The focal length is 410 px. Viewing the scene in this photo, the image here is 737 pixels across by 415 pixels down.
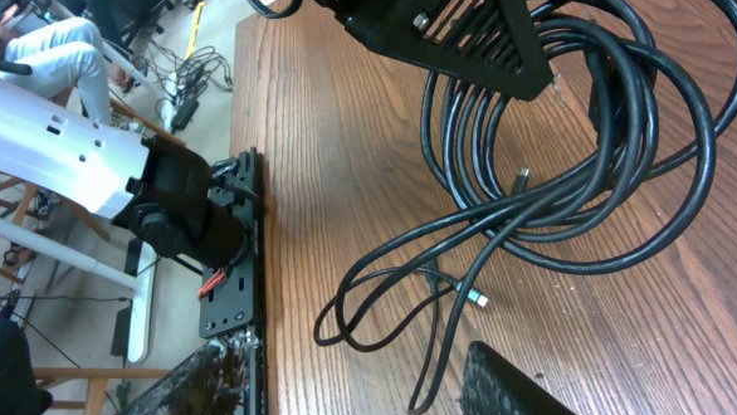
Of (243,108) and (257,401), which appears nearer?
(257,401)

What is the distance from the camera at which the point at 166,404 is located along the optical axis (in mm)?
62

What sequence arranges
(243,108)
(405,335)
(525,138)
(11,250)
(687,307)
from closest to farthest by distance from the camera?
(687,307) < (405,335) < (525,138) < (243,108) < (11,250)

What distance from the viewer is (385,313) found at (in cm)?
37.1

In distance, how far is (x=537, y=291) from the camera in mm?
329

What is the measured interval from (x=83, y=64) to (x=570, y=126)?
1.729 meters

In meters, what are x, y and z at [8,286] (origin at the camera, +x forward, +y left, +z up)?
(2.105, 1.932, -0.421)

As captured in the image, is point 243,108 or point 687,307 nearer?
point 687,307

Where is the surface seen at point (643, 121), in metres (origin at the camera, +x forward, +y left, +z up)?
(0.150, -0.100, 0.031)

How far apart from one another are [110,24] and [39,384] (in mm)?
2954

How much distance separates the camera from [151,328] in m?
1.570

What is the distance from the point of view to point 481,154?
196 millimetres

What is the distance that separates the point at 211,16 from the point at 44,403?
2828 mm

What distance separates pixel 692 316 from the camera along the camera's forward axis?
0.921ft

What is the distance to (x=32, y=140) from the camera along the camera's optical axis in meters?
0.285

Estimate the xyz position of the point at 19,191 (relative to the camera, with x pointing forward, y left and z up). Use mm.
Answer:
(2059, 1827, 83)

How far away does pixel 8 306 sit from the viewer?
6.577ft

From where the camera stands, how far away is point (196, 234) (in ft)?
1.230

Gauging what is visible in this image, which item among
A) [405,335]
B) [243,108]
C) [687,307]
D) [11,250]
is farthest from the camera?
[11,250]

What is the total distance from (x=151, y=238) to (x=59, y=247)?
61.06 inches

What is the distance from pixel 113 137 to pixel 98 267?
1.600 meters

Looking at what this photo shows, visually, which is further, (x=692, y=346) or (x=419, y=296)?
(x=419, y=296)

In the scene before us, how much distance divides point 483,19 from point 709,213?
262mm
